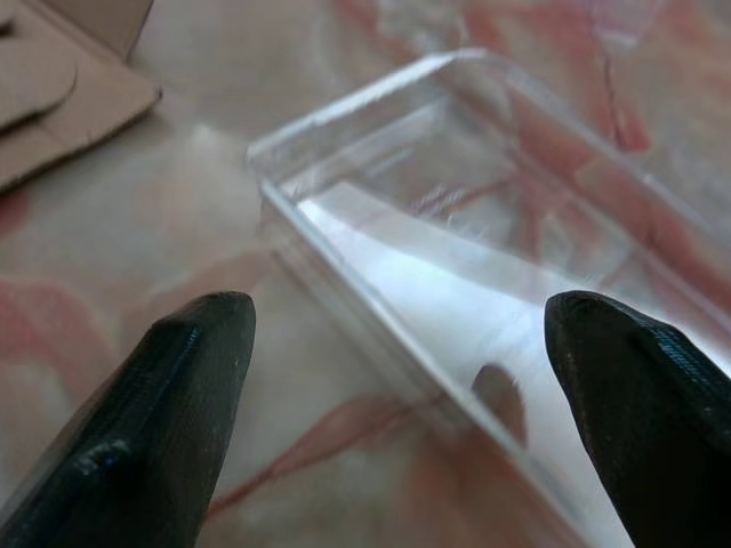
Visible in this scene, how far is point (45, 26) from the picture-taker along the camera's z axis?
0.497 feet

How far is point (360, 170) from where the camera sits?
0.143 metres

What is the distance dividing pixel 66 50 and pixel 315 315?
0.119 meters

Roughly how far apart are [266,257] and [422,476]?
66mm

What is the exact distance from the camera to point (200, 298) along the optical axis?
10.1 cm

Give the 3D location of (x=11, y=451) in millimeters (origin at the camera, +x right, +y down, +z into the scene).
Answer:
(-71, 36, 92)

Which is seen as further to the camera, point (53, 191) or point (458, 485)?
point (53, 191)

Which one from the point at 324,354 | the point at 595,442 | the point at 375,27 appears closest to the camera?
the point at 595,442

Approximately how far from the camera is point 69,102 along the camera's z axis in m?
0.134

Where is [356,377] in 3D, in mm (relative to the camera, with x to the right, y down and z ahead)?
(-3, 25, 110)

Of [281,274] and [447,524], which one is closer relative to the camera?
[447,524]

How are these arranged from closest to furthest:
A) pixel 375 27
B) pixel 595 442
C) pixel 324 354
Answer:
pixel 595 442 < pixel 324 354 < pixel 375 27

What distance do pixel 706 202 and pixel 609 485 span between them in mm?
123

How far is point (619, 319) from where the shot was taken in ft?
0.259

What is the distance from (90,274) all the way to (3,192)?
0.037 m

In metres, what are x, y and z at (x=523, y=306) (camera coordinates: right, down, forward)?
(0.042, 0.010, 0.126)

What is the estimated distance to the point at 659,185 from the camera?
0.157 meters

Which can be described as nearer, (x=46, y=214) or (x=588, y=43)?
(x=46, y=214)

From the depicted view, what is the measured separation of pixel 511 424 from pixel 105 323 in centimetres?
9.8

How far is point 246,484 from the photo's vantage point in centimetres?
9.5

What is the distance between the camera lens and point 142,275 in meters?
0.116

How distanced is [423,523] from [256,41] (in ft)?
0.540

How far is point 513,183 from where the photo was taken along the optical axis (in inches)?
5.88
